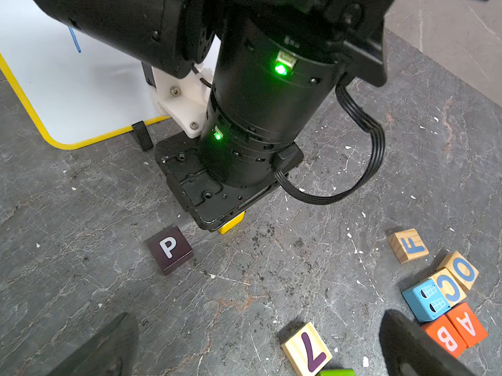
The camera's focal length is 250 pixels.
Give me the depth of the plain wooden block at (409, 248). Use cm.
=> About 27 centimeters.
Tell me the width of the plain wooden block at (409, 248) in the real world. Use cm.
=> About 3 centimeters.
